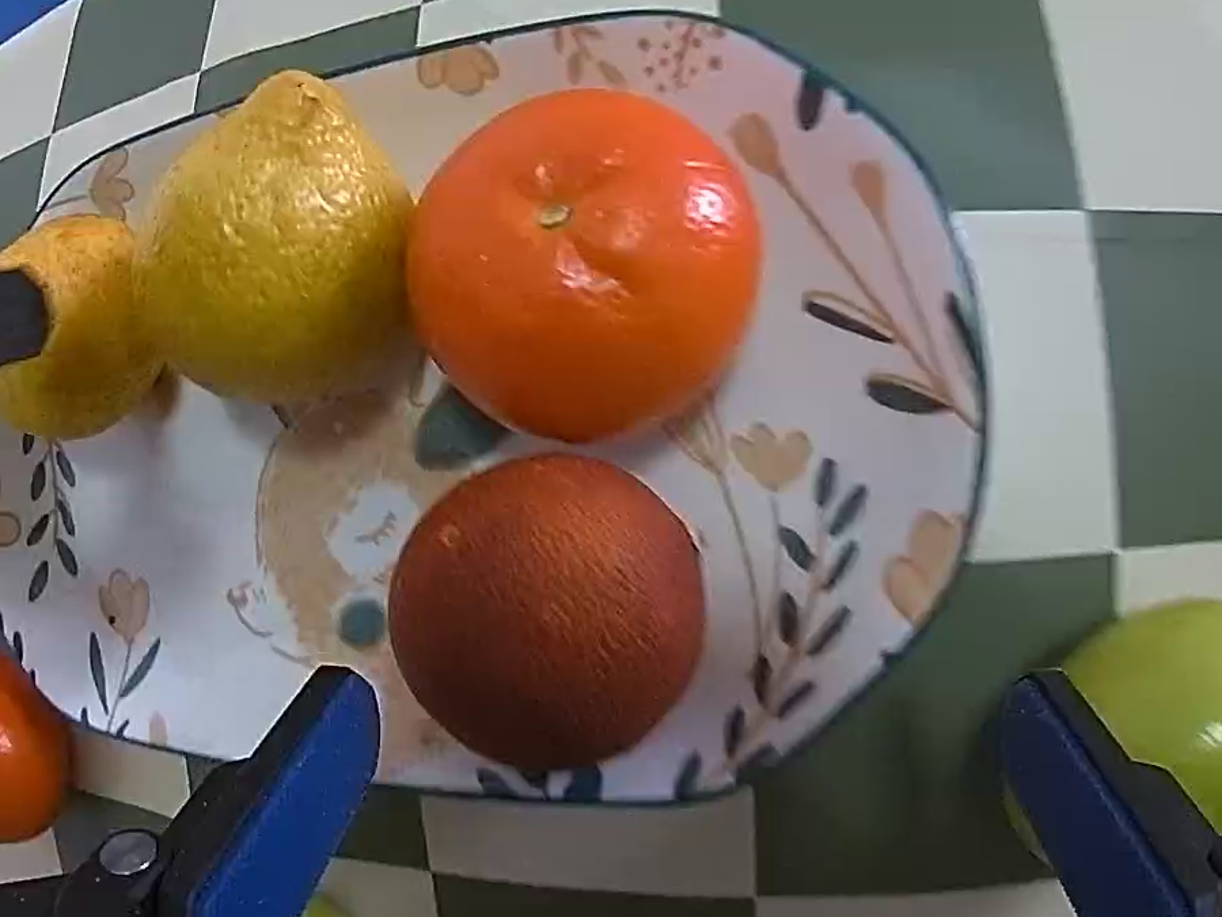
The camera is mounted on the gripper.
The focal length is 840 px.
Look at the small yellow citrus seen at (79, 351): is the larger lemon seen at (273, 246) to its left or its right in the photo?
Right
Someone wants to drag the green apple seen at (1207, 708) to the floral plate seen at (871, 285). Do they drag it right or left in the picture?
Left
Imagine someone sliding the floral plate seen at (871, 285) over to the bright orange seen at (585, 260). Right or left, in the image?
Left
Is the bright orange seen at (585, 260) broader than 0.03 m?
Yep
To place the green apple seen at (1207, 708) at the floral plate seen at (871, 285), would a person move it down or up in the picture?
Up
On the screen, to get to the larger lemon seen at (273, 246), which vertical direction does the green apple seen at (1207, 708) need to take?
Up
